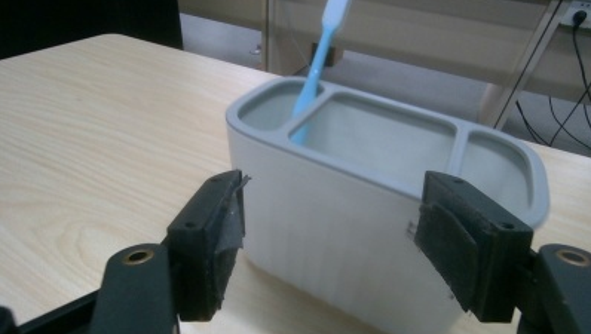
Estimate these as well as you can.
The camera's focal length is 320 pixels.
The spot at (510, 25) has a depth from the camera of 118.8 cm.
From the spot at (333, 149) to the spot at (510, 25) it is 135.8 cm.
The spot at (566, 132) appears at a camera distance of 159.6 cm.
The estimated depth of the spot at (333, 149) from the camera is 20.4 cm.
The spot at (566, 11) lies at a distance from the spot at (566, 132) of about 76.9 cm.
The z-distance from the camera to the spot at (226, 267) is 8.3 cm.
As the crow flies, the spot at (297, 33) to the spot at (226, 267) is 169.0 cm.
